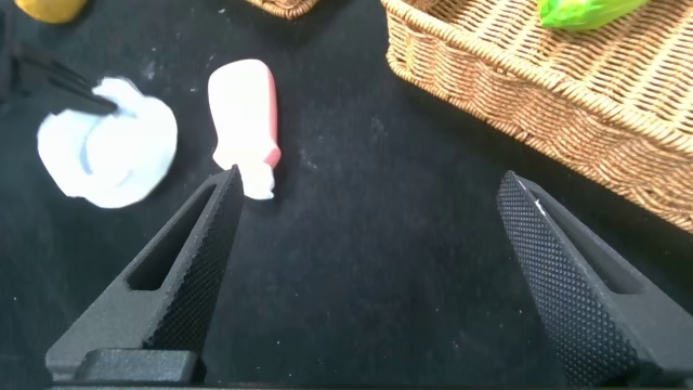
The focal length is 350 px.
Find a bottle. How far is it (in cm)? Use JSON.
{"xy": [242, 81], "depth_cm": 27.9}
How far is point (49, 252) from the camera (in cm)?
29.3
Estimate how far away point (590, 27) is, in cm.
23.8
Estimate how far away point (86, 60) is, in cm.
36.8
